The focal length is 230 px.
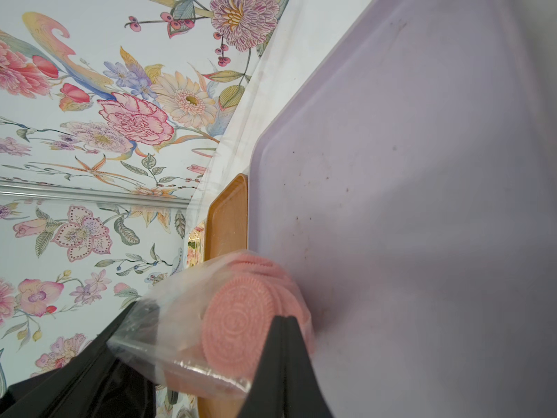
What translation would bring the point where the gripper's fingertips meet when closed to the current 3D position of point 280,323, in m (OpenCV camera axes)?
(-0.002, -0.007, -0.008)

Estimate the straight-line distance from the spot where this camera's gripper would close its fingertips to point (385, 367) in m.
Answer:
0.048

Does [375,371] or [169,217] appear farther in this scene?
[169,217]

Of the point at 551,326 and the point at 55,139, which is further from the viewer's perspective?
the point at 55,139

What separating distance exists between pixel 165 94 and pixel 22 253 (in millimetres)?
664

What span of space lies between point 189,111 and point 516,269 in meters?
0.496

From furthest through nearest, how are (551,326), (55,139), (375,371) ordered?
(55,139), (375,371), (551,326)

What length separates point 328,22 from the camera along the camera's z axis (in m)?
0.172

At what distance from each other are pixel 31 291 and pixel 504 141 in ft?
3.277

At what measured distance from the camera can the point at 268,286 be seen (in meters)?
0.112

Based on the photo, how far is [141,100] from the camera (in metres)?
0.421

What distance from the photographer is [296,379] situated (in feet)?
0.216

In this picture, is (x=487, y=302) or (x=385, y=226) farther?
(x=385, y=226)

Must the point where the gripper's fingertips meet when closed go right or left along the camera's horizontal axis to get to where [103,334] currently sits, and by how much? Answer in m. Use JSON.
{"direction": "left", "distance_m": 0.091}

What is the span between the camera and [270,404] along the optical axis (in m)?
0.059

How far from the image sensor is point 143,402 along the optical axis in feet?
0.473

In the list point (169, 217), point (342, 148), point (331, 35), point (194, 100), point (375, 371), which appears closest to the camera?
point (375, 371)

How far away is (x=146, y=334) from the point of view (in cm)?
12.3

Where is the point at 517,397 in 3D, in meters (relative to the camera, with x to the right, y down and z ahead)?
(0.068, 0.050, 0.067)

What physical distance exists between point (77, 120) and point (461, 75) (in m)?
0.611

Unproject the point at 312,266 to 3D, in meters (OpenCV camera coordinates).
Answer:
(0.023, 0.036, 0.159)

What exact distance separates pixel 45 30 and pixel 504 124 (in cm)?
48.3

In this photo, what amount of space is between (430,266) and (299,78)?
0.581 ft

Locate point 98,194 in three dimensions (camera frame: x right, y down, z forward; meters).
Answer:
(-0.590, -0.045, 0.780)

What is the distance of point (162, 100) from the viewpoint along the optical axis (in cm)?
42.3

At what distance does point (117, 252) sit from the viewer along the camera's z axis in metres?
0.793

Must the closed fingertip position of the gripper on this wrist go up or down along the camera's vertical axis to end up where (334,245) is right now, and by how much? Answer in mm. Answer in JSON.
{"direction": "up", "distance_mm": 27}
